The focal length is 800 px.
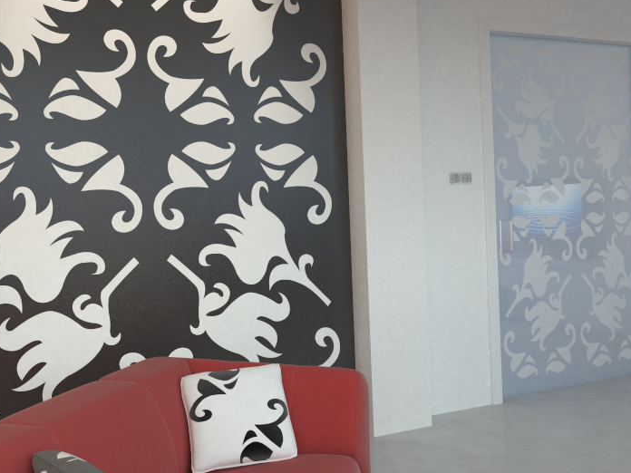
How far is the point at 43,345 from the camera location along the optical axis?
4.11 metres

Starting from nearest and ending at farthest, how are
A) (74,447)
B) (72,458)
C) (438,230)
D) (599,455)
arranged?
(72,458) < (74,447) < (599,455) < (438,230)

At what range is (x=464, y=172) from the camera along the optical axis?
515 cm

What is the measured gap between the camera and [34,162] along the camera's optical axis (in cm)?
407

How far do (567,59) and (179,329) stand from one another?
3323 mm

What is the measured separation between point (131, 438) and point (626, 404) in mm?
3523

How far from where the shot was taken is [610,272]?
19.1ft

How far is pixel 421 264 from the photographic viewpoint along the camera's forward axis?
4.80 meters

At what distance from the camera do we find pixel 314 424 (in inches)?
126

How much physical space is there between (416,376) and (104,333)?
181 cm

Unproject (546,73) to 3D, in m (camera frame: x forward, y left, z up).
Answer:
(5.55, -1.62, 1.15)

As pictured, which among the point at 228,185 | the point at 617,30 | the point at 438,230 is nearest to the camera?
the point at 228,185

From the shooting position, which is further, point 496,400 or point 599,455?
point 496,400

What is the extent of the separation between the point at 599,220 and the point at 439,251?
149 cm

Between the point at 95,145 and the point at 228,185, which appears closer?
the point at 95,145

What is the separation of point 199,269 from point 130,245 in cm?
40

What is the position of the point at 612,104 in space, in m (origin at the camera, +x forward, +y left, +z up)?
(5.82, -2.20, 0.98)

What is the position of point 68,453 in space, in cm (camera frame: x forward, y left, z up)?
(224, 67, -59)

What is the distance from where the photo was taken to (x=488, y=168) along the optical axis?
521 centimetres

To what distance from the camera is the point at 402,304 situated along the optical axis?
187 inches

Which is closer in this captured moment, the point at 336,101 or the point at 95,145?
the point at 95,145

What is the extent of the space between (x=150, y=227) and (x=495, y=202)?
2.27 metres

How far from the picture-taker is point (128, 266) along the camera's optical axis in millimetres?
4274
